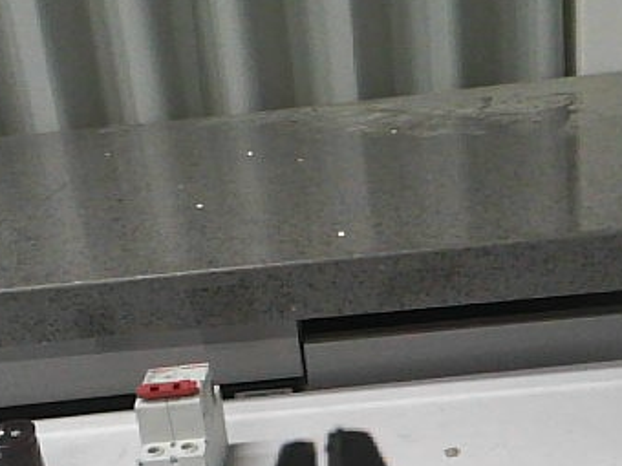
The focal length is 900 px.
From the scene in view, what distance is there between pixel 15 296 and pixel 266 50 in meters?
0.59

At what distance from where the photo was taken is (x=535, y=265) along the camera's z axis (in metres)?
0.56

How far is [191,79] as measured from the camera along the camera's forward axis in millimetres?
1107

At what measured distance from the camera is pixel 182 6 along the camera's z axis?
42.53 inches

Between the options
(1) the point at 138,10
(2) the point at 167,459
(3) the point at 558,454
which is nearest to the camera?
(2) the point at 167,459

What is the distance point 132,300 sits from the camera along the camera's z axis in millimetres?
571

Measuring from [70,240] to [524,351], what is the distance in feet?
1.09

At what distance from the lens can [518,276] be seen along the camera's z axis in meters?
0.57

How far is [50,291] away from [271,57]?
58.4cm

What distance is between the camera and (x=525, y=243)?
22.05 inches

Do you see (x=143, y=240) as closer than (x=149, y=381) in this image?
No

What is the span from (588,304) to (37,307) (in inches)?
14.21

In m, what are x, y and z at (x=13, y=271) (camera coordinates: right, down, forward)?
(-0.198, 0.026, 0.604)

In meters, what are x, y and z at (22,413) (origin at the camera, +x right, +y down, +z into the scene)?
(-0.198, 0.124, 0.619)

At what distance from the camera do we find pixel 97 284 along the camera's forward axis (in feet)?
1.86

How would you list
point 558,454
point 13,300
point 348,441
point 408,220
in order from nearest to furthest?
point 348,441
point 558,454
point 13,300
point 408,220

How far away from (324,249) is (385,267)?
4.4 cm

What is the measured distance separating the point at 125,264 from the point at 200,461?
18.0 cm

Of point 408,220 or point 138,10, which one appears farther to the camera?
point 138,10

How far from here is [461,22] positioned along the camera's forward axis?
1.05 meters

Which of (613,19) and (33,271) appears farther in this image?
(613,19)

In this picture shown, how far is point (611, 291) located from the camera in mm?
601

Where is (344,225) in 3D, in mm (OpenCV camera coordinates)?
(24, -5, 628)
